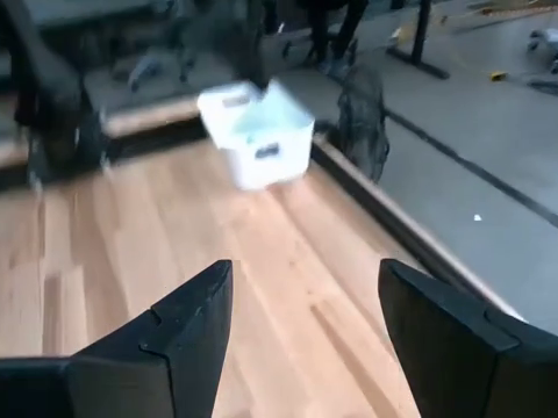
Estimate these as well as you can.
the spot at (x=341, y=42) distance to camera ... 316.5 centimetres
farther object (the spot at (x=499, y=358) | the spot at (x=113, y=298)) ... The spot at (x=113, y=298)
viewer distance to the spot at (x=441, y=135) ... 231.4 centimetres
distance camera to the spot at (x=14, y=41) ... 49.3 centimetres
